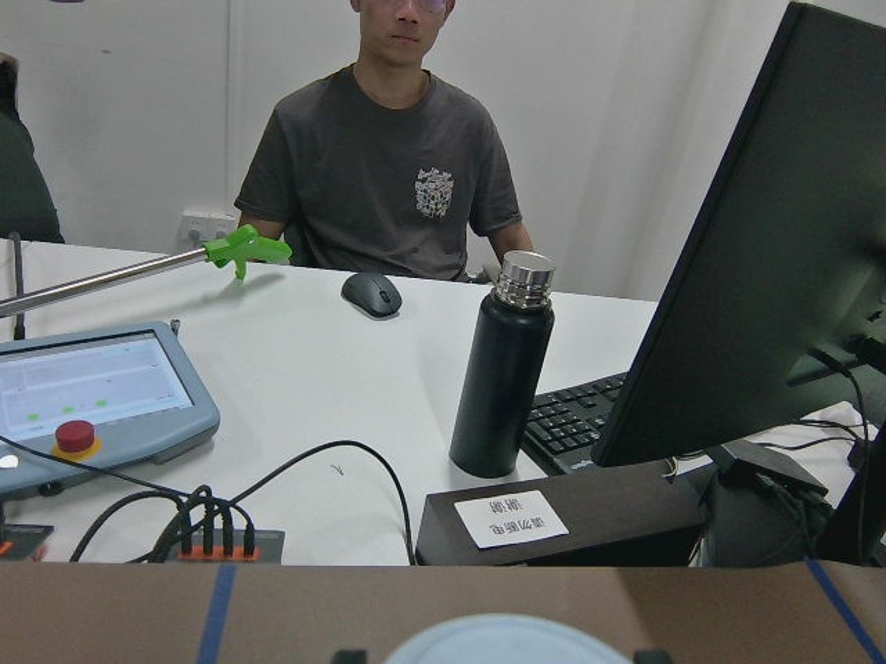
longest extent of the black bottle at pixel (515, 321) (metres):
0.228
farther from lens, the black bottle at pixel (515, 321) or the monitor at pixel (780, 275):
black bottle
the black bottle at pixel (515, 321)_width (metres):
0.066
